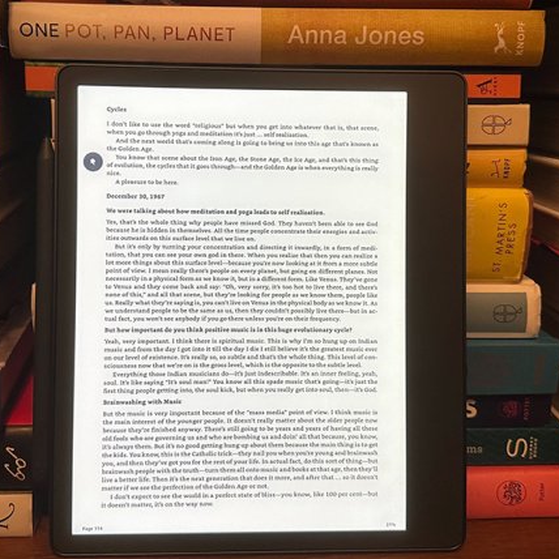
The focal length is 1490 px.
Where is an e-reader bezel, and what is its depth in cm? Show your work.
Location: (419, 299)
Opposite edges: (294, 550), (325, 72)
Apparent size = √((325 - 294)² + (550 - 72)²) = 479 px
Real size ≈ 23.1 cm
Distance from the camera = focal length · real size / apparent size = 1490 · 23.1 / 479 = 71.9 cm
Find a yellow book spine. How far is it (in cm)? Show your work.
Location: (496, 233)
Opposite edges: (494, 280), (500, 188)
Apparent size = √((500 - 494)² + (280 - 188)²) = 92 px
Real size ≈ 4.6 cm
Distance from the camera = focal length · real size / apparent size = 1490 · 4.6 / 92 = 74.5 cm
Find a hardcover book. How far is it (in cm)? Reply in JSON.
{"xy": [517, 491], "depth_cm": 74.8}
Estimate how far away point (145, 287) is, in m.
0.708
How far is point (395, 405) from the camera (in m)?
0.717
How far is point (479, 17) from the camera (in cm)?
72.9
